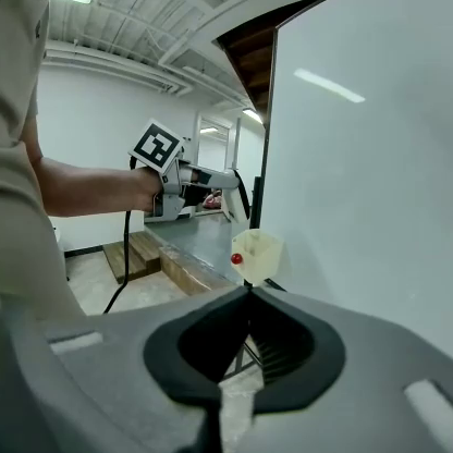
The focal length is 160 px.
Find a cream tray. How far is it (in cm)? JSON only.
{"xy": [260, 254], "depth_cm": 39.7}
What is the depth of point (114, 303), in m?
1.12
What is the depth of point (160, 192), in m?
0.26
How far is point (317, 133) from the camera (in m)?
0.35
